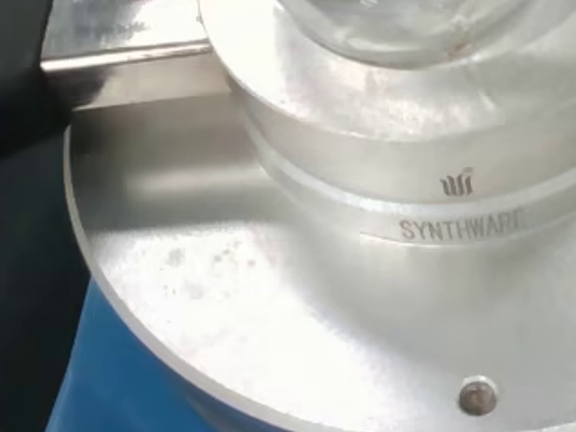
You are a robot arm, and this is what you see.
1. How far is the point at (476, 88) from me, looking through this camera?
About 15.7cm.
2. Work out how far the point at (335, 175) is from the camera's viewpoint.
Approximately 17.0cm.
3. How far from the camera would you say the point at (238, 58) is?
16.9cm, roughly.
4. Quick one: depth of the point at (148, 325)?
17.8cm.
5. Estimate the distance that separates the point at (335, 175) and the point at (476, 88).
About 2.7cm apart.
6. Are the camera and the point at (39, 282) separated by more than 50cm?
no
